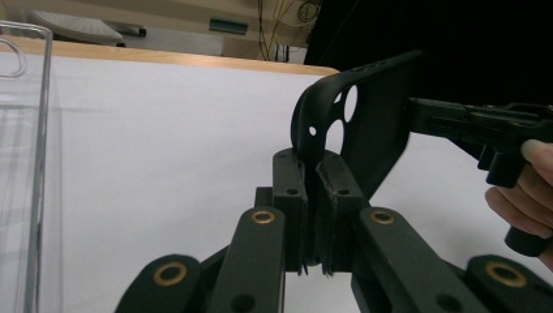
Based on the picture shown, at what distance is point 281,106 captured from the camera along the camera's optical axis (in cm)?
41.1

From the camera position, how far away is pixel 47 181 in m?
0.205

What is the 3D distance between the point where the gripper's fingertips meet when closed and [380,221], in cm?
4.8

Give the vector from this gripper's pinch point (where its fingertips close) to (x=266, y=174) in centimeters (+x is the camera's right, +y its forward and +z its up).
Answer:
(-2.0, 17.5, -1.1)

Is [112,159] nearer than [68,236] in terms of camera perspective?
No

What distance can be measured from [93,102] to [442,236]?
1.280ft

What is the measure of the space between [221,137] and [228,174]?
5.7cm

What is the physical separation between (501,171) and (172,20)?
1.450 metres

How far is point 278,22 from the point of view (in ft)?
5.087

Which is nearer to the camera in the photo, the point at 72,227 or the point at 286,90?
the point at 72,227

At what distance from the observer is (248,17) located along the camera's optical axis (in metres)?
1.465

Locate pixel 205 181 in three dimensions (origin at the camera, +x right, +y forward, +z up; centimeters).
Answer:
(-6.5, 25.4, -2.3)

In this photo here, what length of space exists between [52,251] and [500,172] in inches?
11.97

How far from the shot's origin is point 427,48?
1.182 metres

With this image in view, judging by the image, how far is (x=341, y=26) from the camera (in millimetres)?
1353

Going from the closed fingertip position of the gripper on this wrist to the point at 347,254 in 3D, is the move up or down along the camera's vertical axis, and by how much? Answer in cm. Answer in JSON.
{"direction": "down", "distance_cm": 2.0}

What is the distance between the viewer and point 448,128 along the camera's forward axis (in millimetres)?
200

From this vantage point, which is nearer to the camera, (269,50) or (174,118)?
(174,118)

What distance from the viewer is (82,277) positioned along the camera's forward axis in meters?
0.165

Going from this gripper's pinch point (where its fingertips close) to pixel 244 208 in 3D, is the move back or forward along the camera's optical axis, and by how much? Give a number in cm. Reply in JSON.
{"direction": "forward", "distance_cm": 13.0}

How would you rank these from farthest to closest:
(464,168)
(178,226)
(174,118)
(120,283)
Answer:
1. (464,168)
2. (174,118)
3. (178,226)
4. (120,283)

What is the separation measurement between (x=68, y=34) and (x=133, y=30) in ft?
1.584

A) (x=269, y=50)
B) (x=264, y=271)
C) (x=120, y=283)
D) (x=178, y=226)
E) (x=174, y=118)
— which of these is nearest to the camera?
(x=264, y=271)

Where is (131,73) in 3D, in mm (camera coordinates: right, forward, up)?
(-185, 356, 104)

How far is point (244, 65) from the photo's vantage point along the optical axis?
54.1cm

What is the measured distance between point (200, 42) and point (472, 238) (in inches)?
85.95

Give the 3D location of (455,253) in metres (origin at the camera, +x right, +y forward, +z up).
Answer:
(0.178, 0.279, -0.097)
